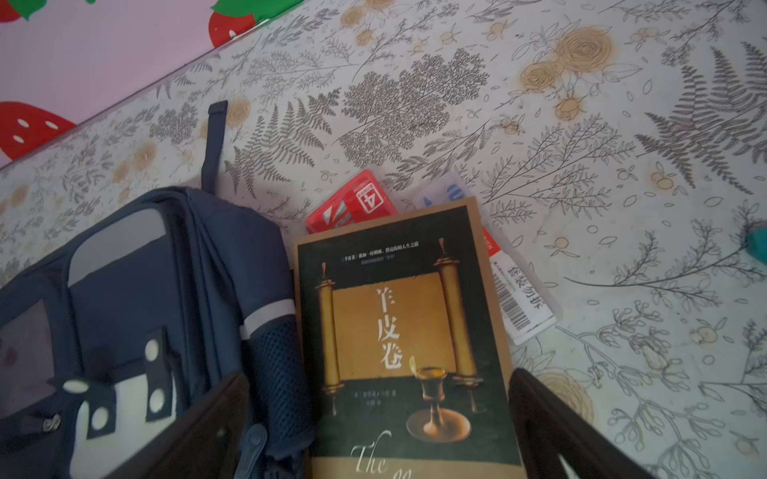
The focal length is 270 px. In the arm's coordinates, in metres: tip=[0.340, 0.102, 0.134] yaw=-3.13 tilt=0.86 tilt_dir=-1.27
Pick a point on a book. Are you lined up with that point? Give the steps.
Book: at (398, 331)
Spot straight below the gripper: (419, 364)
Error right in the image: about -0.012 m
Error up in the image: about 0.018 m
Image right, in the arm's axes = (cos(yaw), sin(yaw)) = (cos(-3.13), sin(-3.13)) = (-1.000, -0.012)
Image up, in the arm's axes = (-sin(yaw), cos(yaw)) = (0.012, -1.000)
Move = error right * image right + error up * image up = -0.012 * (-1.000, -0.012) + 0.018 * (0.012, -1.000) = (0.012, -0.018) m
Goal = tip + move = (0.340, 0.102) + (0.012, -0.018) = (0.352, 0.084) m
Distance to move = sqrt(0.012^2 + (-0.018)^2) = 0.022 m
Lined up (within 0.02 m)? 0.022 >= 0.02, so no
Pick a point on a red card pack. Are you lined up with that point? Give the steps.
Red card pack: at (353, 202)
Spot straight below the gripper: (419, 364)
Error right in the image: about -0.054 m
Error up in the image: about 0.122 m
Image right, in the arm's axes = (cos(yaw), sin(yaw)) = (cos(-3.13), sin(-3.13)) = (-1.000, -0.012)
Image up, in the arm's axes = (-sin(yaw), cos(yaw)) = (0.012, -1.000)
Move = error right * image right + error up * image up = -0.054 * (-1.000, -0.012) + 0.122 * (0.012, -1.000) = (0.055, -0.121) m
Goal = tip + move = (0.340, 0.102) + (0.055, -0.121) = (0.395, -0.019) m
Distance to move = sqrt(0.055^2 + (-0.121)^2) = 0.133 m
Lined up (within 0.02 m)? 0.133 >= 0.02, so no
